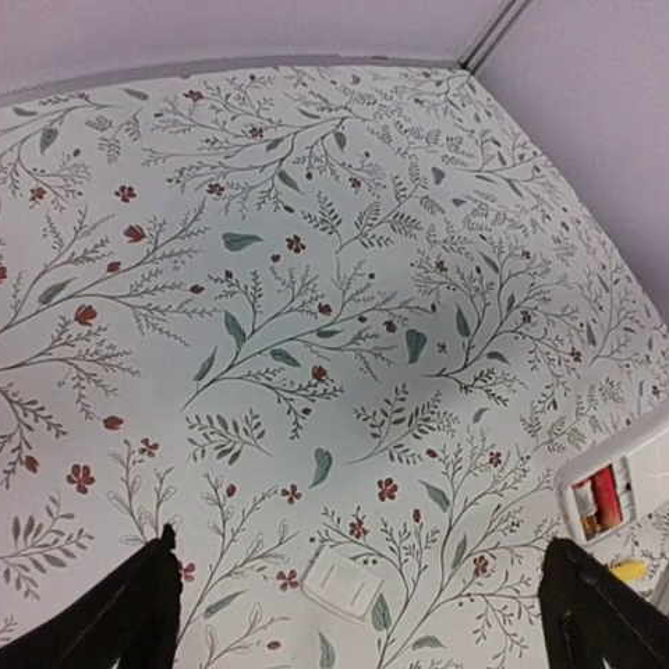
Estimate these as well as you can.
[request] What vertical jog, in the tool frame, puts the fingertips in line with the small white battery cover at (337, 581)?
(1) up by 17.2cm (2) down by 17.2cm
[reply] (2)
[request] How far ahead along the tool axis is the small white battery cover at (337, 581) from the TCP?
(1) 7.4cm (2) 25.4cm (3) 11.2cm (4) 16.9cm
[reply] (3)
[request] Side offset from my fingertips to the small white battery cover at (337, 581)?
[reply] Left by 1.4cm.
